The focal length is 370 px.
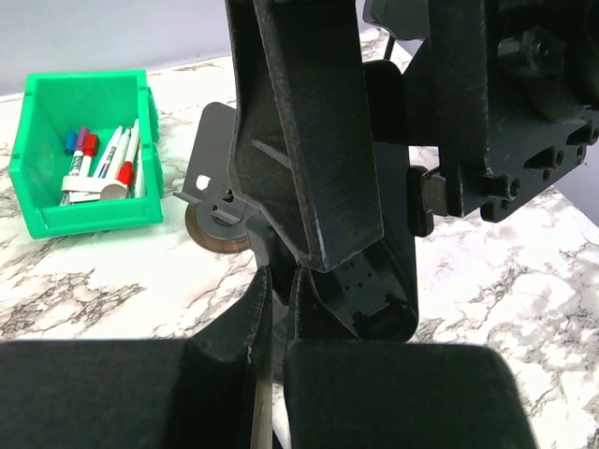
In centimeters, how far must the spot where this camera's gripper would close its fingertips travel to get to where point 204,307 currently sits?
23.6

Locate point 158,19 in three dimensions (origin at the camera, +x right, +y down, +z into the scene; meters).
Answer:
(-0.199, -0.290, 0.502)

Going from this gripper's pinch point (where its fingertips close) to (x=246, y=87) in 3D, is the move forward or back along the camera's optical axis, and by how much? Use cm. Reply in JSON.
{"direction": "back", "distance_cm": 4.7}

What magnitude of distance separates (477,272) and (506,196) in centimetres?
39.5

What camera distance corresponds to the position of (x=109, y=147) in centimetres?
43.6

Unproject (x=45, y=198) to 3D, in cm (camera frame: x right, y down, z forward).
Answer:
(-25.6, -3.0, 36.1)

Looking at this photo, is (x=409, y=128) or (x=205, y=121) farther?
(x=205, y=121)

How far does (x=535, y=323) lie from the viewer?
40.2 centimetres

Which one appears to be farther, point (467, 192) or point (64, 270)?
point (64, 270)

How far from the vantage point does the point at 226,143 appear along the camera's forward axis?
0.338m

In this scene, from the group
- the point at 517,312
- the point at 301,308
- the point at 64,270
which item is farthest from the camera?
the point at 517,312

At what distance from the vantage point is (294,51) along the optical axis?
6.4cm

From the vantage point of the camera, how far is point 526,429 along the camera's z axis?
0.098 ft

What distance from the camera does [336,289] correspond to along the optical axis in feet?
0.521

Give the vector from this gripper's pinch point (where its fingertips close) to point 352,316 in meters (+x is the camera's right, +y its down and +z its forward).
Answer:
(0.030, 0.021, 0.019)

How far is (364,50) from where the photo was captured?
0.656m

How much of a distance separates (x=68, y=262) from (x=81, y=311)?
2.27 inches

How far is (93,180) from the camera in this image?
0.377 metres

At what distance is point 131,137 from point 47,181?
0.109 m

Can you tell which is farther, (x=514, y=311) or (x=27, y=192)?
(x=514, y=311)

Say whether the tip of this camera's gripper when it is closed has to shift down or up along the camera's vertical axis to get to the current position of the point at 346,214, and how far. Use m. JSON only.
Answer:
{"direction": "up", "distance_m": 0.022}

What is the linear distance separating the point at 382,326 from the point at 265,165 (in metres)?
0.108

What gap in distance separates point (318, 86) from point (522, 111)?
0.128 ft

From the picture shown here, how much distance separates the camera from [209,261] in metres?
0.387

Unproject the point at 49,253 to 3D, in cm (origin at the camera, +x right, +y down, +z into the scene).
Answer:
(-25.5, 2.5, 36.6)

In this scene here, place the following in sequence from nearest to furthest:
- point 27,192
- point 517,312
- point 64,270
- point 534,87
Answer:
point 534,87, point 27,192, point 64,270, point 517,312

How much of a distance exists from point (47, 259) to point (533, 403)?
50.0 centimetres
